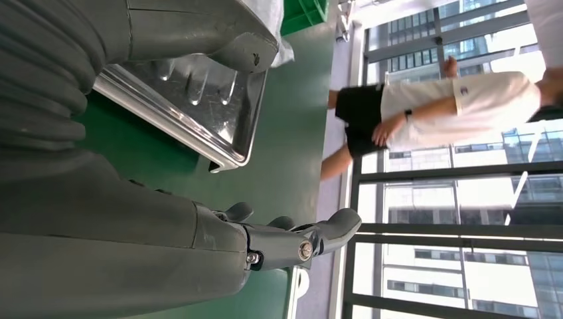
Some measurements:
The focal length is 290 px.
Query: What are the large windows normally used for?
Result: Letting in daylight and seeing outside.
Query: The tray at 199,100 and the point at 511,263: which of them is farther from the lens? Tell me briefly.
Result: The point at 511,263 is further.
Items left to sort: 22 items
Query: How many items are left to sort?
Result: 22 items.
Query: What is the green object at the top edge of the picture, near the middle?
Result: It looks like part of a green plastic basket or crate.
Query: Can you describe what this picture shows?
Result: A sideways view shows grey robot arms over a green surface with a shiny metal tray, while a person in a white shirt and black shorts stands near large windows.
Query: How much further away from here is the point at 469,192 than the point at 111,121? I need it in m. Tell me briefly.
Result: Estimated 2.32 m.
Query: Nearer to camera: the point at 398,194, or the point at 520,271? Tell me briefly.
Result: The closer one is the point at 520,271.
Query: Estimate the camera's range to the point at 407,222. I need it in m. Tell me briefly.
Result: 2.78 m.
